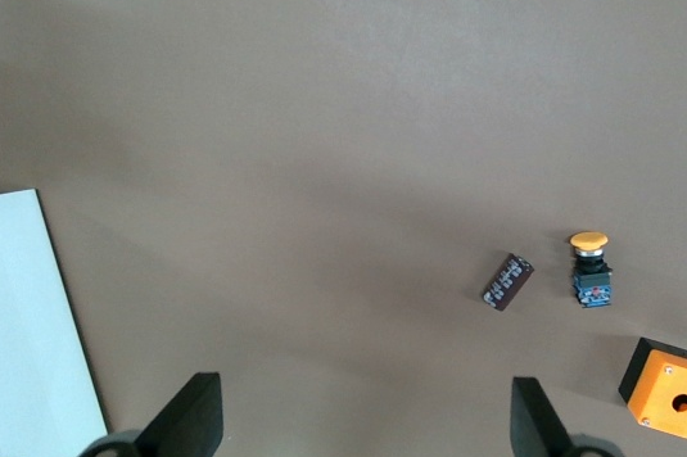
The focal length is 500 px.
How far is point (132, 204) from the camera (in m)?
0.59
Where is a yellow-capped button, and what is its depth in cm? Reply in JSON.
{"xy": [587, 241], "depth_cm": 53.8}
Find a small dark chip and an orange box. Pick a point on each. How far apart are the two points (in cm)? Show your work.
Small dark chip: at (513, 274), depth ≈ 55.0 cm
Orange box: at (670, 389), depth ≈ 52.8 cm
Offset in the image plane ≈ 20.6 cm
Depth offset = 55.0 - 52.8 = 2.2 cm
Straight-line distance = √(offset in the image plane² + depth offset²) = √(20.6² + 2.2²) = 20.7 cm
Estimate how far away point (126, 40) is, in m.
0.55
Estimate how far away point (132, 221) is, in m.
0.59
